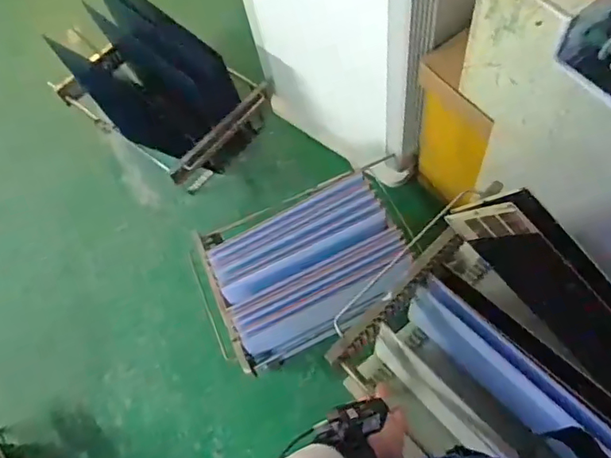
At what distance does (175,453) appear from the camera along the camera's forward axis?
1.493 m

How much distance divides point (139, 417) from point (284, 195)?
889 mm

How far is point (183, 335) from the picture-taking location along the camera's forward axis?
169.5cm

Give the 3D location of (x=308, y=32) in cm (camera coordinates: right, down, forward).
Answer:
(1.2, -51.7, 137.2)

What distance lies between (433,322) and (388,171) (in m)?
0.796

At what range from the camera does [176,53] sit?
65.98 inches

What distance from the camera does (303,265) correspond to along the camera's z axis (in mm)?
1448

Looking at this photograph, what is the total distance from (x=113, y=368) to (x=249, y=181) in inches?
26.86

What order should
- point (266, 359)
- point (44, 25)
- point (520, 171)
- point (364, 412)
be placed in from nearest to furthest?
point (364, 412), point (520, 171), point (266, 359), point (44, 25)

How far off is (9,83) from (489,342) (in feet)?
7.053

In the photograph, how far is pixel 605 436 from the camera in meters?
0.713

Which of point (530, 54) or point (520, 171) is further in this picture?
point (520, 171)

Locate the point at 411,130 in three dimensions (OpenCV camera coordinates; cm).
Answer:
(30.0, -27.7, 144.4)

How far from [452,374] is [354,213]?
0.554 meters

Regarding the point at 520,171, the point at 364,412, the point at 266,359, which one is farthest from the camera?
the point at 266,359

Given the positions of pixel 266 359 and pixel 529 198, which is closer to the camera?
pixel 529 198

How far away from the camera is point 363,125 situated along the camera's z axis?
157.6cm

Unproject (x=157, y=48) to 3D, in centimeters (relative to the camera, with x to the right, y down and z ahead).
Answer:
(-45.0, -56.3, 167.4)

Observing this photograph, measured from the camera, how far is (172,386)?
63.47 inches

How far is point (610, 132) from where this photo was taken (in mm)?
659

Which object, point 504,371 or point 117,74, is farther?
point 117,74

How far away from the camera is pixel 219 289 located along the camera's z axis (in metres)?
1.357

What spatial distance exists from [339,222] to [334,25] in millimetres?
507
